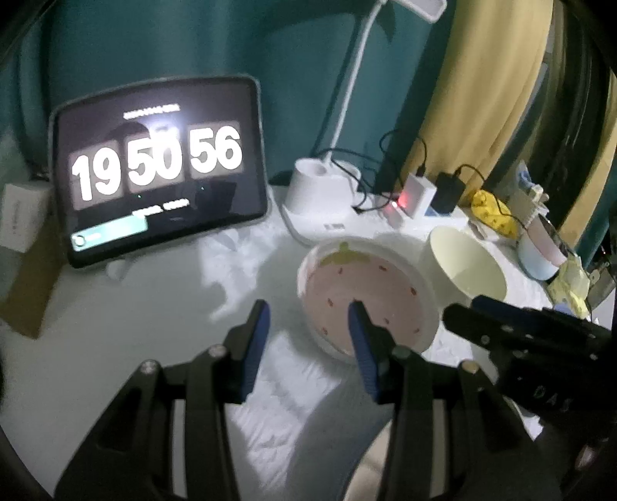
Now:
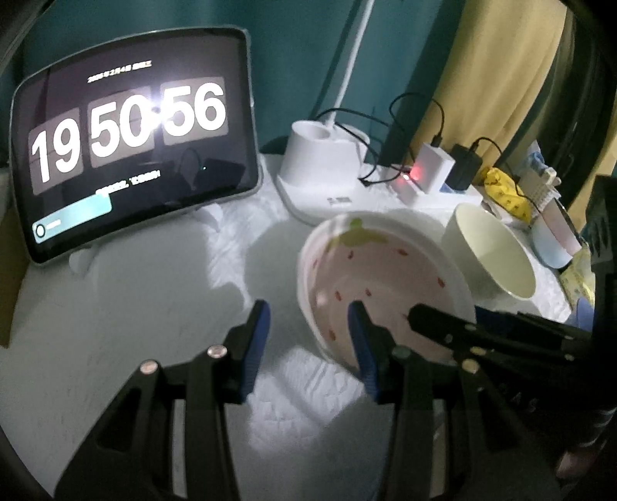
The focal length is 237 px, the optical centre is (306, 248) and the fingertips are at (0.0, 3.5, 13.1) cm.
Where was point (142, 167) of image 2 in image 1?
[172, 195]
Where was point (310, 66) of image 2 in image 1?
[310, 111]
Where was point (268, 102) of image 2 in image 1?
[275, 140]
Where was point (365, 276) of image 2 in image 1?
[352, 288]
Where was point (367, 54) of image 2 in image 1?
[358, 99]
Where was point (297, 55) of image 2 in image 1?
[299, 100]
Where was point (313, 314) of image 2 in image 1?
[310, 318]
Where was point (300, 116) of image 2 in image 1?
[303, 153]
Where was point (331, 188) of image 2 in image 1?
[328, 215]
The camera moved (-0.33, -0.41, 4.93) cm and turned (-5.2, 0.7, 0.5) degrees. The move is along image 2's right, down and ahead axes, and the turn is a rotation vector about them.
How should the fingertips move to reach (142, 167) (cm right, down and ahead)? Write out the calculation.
Same point in image 1: (172, 195)
Lens distortion: too large to triangulate
Estimated depth ≈ 14.9 cm
Right of the camera ≈ -13.3 cm
Down from the camera ≈ -6.6 cm
Offset = (right, down, depth) - fingertips = (-13.3, -6.6, 14.9) - (0.0, 3.5, 13.1) = (-13.3, -10.1, 1.8) cm
Between the fingers? no
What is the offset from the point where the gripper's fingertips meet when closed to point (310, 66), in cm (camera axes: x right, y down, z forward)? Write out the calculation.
Same point in image 1: (310, 111)
Lens distortion: too large to triangulate
Estimated depth ≈ 19.3 cm
Right of the camera ≈ 0.4 cm
Down from the camera ≈ -18.9 cm
Offset = (right, down, depth) - fingertips = (0.4, -18.9, 19.3) - (0.0, 3.5, 13.1) = (0.4, -22.4, 6.2) cm
Between the fingers? no
